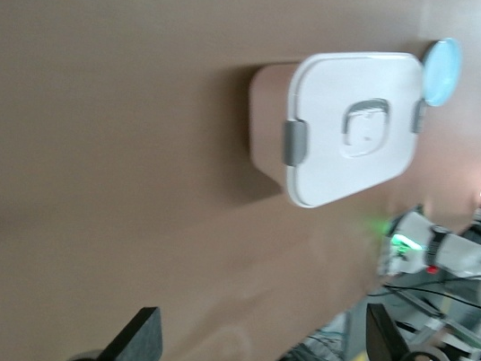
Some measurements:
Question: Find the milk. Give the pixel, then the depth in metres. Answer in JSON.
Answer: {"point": null, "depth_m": null}

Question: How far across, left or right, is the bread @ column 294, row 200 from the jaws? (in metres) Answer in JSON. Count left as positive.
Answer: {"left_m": null}

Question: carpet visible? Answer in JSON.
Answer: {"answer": false}

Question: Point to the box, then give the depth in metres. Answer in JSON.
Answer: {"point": [354, 127], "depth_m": 0.565}

